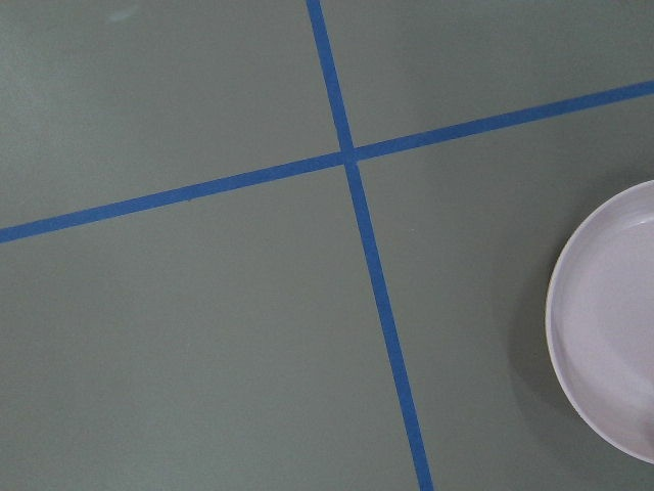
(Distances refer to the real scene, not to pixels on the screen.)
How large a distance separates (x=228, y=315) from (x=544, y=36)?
1.030 ft

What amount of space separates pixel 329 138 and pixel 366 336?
0.15 meters

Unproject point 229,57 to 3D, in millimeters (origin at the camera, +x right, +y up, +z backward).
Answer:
(-73, 141, -354)

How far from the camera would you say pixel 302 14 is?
35.5 cm

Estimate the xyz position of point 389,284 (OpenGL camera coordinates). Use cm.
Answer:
(4.6, -2.8, -35.0)

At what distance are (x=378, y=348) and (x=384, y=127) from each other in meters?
0.16

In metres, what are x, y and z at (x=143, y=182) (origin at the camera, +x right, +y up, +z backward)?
(-0.136, 0.048, -0.351)

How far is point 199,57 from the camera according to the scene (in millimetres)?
354

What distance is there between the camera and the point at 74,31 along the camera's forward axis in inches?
13.96

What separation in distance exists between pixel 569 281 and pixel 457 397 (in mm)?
116

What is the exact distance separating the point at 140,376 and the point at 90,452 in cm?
6.6

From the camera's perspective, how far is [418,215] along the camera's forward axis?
0.35 metres

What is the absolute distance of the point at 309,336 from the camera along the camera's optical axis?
34.8cm

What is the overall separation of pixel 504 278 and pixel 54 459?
1.168 ft

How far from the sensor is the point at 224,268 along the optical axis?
0.35m

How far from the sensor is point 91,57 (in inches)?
13.94

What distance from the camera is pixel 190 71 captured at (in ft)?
1.16

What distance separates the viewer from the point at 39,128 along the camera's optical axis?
35.2cm
